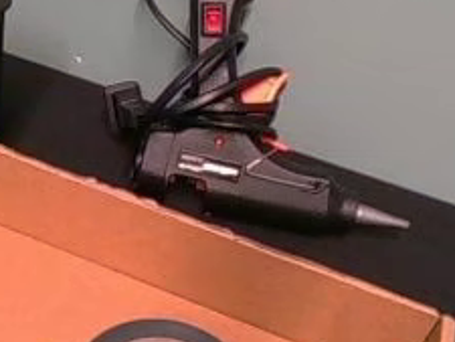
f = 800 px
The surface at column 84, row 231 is 0.7 inches above the table.
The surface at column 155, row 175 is 0.7 inches above the table.
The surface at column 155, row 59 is 1.0 inches above the table.
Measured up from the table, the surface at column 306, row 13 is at 3.0 inches.
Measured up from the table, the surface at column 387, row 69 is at 2.4 inches.
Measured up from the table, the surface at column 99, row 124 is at 0.0 inches.
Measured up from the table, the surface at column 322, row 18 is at 3.0 inches.
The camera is 9.7 inches above the table.
